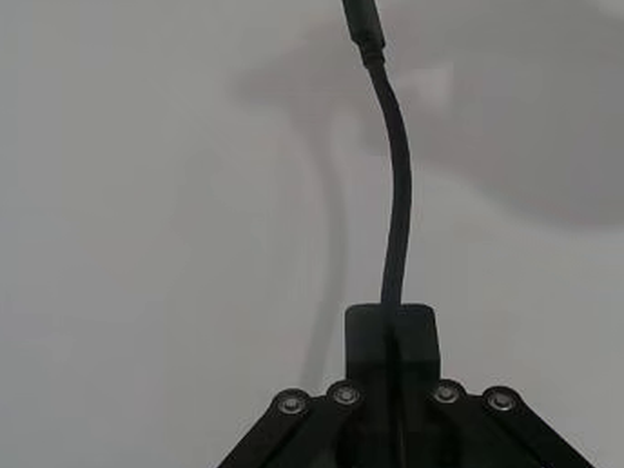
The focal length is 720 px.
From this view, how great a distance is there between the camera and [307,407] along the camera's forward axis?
14.9 centimetres

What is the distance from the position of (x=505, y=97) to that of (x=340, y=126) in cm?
5.8

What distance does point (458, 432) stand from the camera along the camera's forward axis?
14.3 cm

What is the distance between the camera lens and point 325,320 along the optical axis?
0.22 m

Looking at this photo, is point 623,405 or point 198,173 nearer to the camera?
point 623,405

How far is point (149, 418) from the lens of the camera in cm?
21.6

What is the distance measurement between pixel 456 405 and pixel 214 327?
10.0 cm

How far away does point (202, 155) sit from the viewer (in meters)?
0.25

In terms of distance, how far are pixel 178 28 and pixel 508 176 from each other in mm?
141

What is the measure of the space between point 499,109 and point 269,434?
148mm

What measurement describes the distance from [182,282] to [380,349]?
0.309 ft

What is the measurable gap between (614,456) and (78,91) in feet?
0.73

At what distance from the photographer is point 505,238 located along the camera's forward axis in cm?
22.0

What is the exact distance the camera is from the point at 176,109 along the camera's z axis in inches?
10.41

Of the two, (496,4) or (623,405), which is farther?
(496,4)

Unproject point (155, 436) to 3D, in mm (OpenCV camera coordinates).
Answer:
(-46, 60, 212)

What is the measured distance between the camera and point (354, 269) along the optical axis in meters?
0.23

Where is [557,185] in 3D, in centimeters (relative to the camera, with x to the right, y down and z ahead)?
(7.9, -1.5, 22.5)

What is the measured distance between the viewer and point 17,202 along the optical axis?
0.26 meters

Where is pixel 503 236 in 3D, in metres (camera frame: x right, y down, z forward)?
(0.060, 0.001, 0.220)
